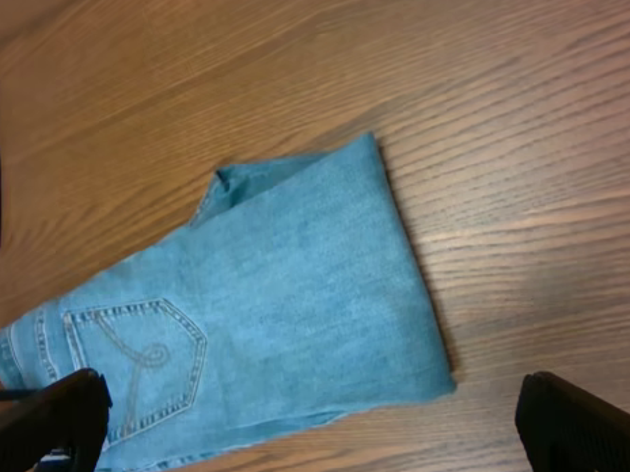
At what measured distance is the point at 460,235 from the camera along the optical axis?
0.347 m

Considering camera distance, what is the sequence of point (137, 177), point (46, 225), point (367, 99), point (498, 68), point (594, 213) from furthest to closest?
point (46, 225) → point (137, 177) → point (367, 99) → point (498, 68) → point (594, 213)

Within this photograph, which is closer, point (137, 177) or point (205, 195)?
point (205, 195)

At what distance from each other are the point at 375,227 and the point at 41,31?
510 millimetres

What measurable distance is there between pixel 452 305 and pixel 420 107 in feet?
0.536

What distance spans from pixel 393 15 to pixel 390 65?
1.73 inches

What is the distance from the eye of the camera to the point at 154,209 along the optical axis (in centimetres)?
46.5

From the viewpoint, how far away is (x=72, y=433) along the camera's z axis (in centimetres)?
8.2

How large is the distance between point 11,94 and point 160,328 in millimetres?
389

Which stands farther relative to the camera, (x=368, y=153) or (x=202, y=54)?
(x=202, y=54)

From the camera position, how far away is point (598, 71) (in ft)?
1.036

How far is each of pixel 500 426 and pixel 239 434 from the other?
21.9 centimetres

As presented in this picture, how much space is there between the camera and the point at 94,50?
0.509 meters

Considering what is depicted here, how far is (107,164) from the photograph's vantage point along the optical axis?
1.618ft

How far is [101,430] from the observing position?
9.4 cm

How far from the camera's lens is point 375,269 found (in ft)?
1.094

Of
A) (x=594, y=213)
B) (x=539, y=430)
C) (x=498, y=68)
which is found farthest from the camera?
(x=498, y=68)

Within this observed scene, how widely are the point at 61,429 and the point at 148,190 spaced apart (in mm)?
420

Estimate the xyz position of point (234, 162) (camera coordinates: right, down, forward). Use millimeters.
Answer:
(-79, -72, 430)

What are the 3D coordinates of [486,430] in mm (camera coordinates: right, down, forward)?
(131, 148, 334)

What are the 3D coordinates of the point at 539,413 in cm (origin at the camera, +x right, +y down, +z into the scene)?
(4.5, 3.5, 8.8)

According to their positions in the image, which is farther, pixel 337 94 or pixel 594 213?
pixel 337 94

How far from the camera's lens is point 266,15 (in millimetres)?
422
